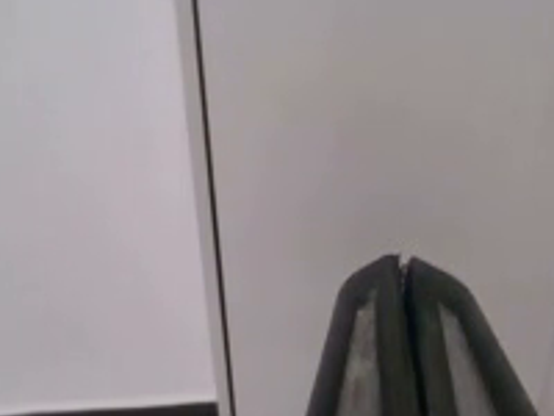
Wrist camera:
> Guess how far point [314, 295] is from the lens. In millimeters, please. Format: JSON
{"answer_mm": 699}
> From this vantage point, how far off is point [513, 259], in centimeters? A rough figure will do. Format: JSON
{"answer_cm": 69}
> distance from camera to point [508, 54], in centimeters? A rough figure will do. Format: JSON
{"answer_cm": 59}
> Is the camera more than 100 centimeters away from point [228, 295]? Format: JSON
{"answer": false}
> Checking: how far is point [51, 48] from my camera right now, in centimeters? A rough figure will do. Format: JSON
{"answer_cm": 91}
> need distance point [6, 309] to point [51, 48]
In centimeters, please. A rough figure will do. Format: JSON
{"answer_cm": 35}
